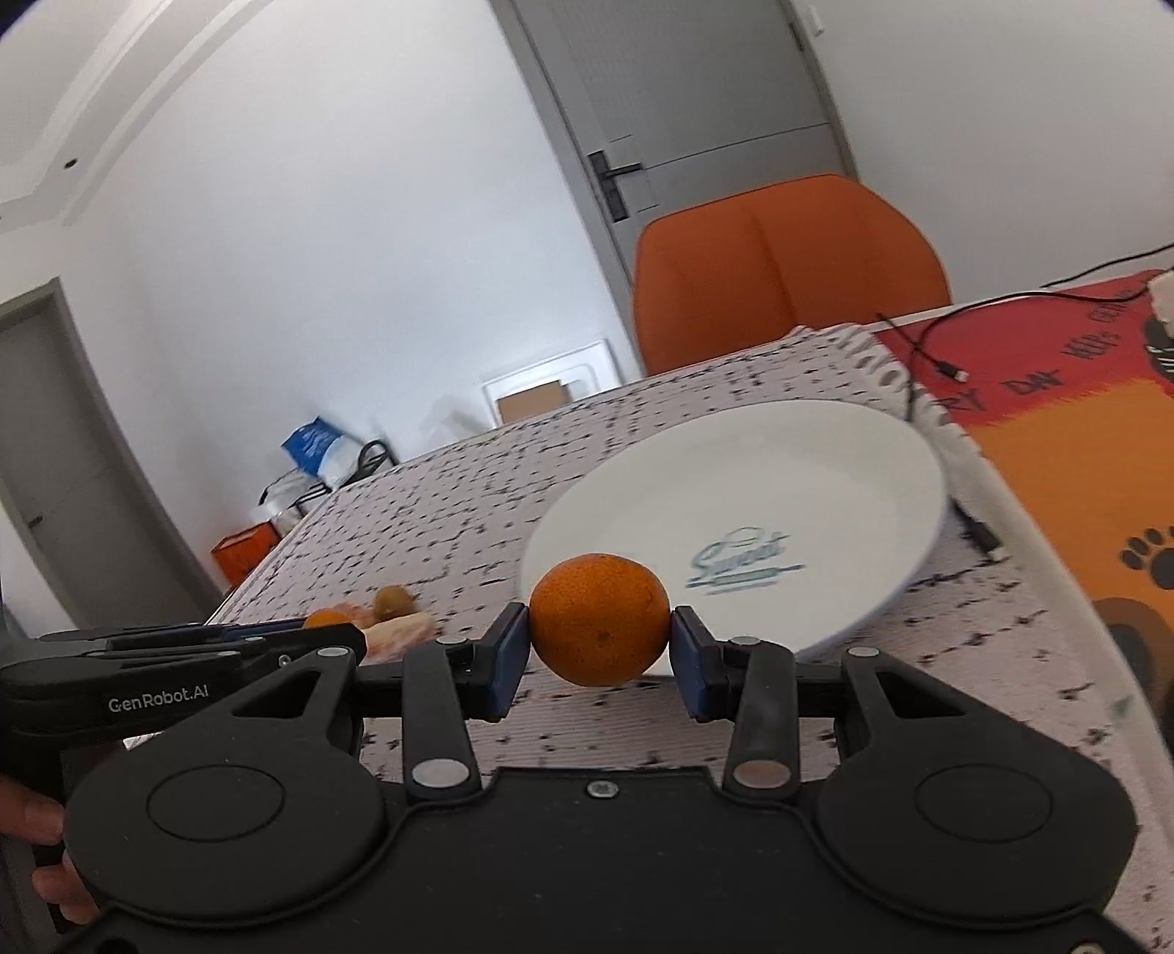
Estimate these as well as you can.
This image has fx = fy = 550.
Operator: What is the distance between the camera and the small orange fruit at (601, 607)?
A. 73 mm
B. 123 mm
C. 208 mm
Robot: B
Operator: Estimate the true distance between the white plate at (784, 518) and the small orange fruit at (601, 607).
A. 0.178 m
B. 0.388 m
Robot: A
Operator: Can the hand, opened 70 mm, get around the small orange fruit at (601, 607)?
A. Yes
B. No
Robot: A
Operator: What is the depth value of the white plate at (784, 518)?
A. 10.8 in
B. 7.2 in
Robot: A
